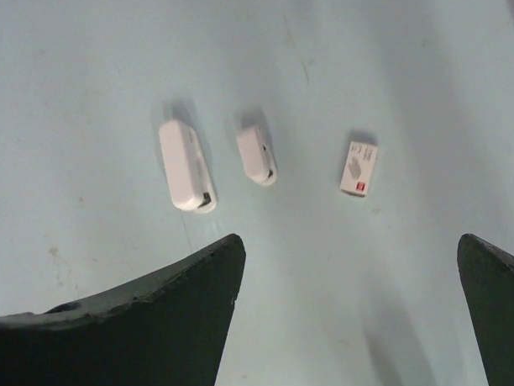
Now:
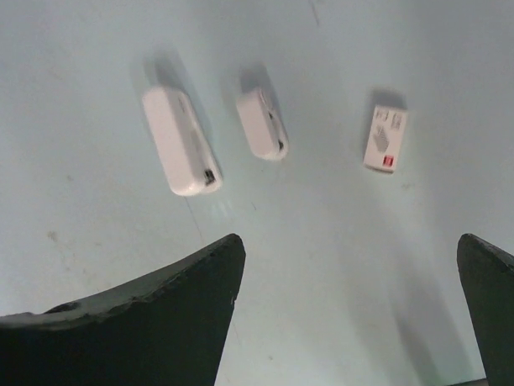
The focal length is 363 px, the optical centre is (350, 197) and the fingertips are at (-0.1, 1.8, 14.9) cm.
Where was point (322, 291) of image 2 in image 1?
[299, 307]
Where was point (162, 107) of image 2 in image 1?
[174, 135]
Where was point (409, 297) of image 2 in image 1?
[378, 314]
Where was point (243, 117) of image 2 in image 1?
[242, 146]
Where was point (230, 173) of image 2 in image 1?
[224, 197]
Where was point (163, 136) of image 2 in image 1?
[172, 159]
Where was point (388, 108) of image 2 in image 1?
[361, 143]
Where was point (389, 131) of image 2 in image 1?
[362, 161]
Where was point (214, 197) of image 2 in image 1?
[208, 217]
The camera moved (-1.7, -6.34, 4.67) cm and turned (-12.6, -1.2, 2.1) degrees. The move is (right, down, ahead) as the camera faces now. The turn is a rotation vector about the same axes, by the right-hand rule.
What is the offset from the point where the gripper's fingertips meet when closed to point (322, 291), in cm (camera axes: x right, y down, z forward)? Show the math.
Match in image 1: (299, 307)
Lens distortion: small
Corrected for the turn = (299, 307) rotated by (12.6, 1.2, -2.1) degrees = (311, 225)
Disparity in y = 225 - 291 = -66 px
Pixels from centre = 225 - 197 = 28 px
Depth = (focal length × move down - pixels from centre × move ahead) / disparity = (363 × (-6.34) - 28 × 4.67) / (-66) = (-2301.42 - 130.76) / (-66) = -2432.18 / (-66) = 36.9 cm
Right of the camera = (x - centre x) × depth / focal length = (322 - 350) × 36.9 / 363 = -2.8 cm
Down from the camera = (y - centre y) × depth / focal length = (291 - 197) × 36.9 / 363 = 9.6 cm
Offset = (right, down, depth) - fingertips = (-2.8, 9.6, 36.9) - (-0.1, 1.8, 14.9) = (-2.7, 7.8, 22.0) cm
Between the fingers? no
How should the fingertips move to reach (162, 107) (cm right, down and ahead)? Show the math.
Match in image 1: (174, 135)
Lens distortion: small
Corrected for the turn = (174, 135) rotated by (12.6, 1.2, -2.1) degrees = (169, 56)
Disparity in y = 56 - 107 = -51 px
Pixels from centre = 56 - 197 = -141 px
Depth = (focal length × move down - pixels from centre × move ahead) / disparity = (363 × (-6.34) - (-141) × 4.67) / (-51) = (-2301.42 - (-658.47)) / (-51) = -1642.95 / (-51) = 32.2 cm
Right of the camera ≈ -16.9 cm
Down from the camera ≈ -8.1 cm
Offset = (right, down, depth) - fingertips = (-16.9, -8.1, 32.2) - (-0.1, 1.8, 14.9) = (-16.8, -9.9, 17.3) cm
Between the fingers? no
